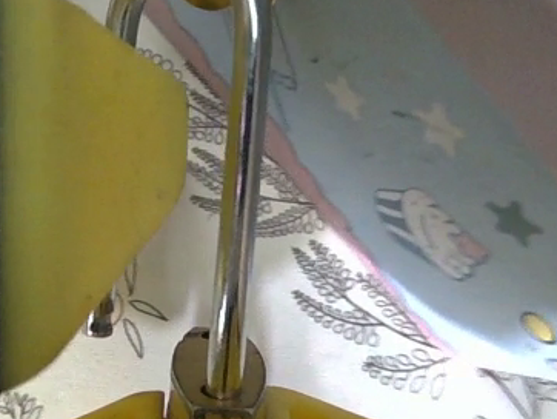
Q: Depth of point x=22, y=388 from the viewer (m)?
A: It's roughly 0.097 m from the lens.
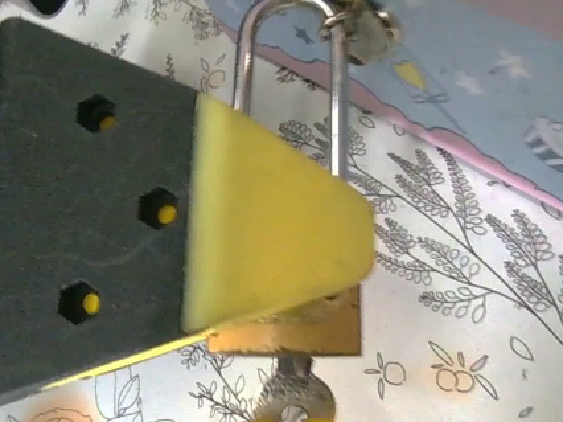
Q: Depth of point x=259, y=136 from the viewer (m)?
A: It's roughly 0.080 m from the lens.
